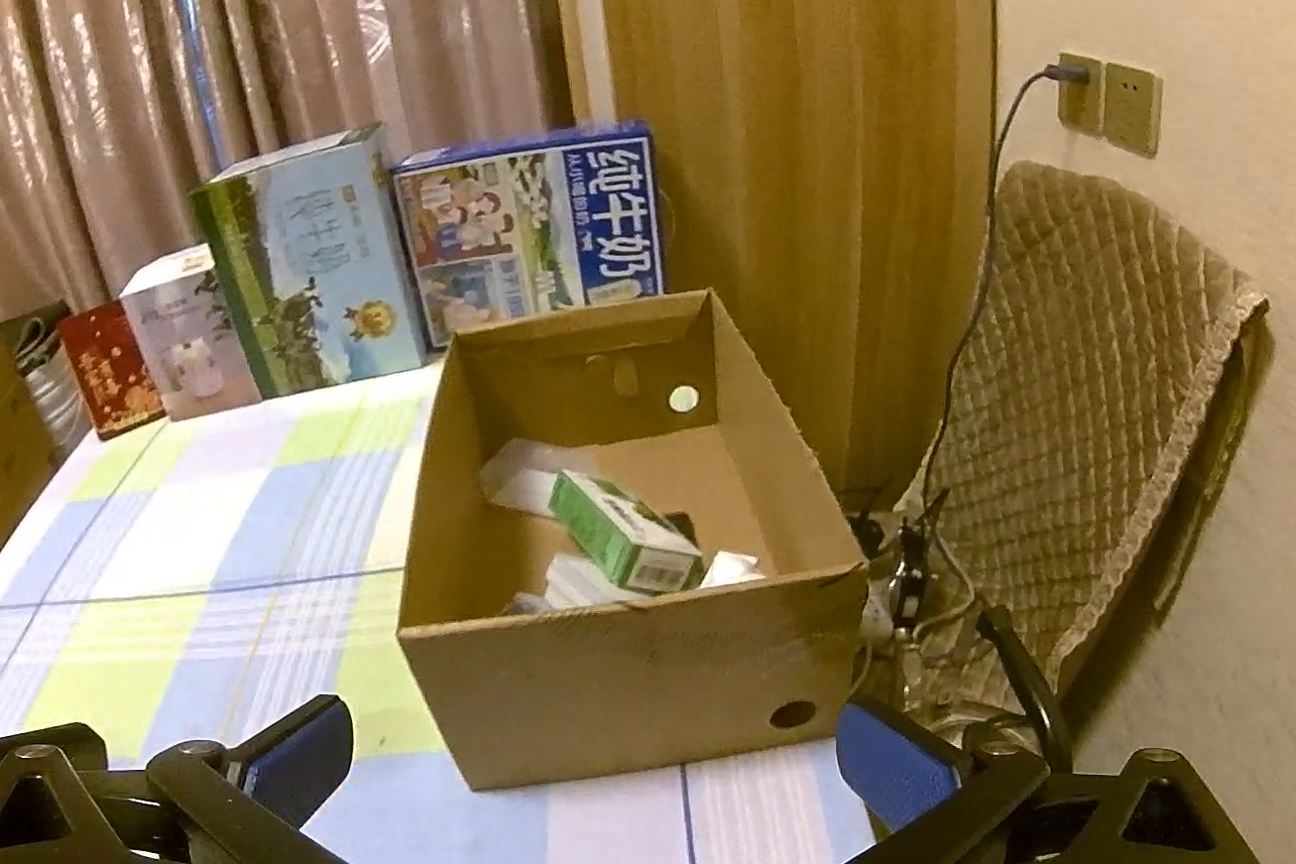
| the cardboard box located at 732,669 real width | 21.7 cm |
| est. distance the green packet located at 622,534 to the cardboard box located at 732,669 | 13.5 cm |
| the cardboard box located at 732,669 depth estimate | 34.0 cm |
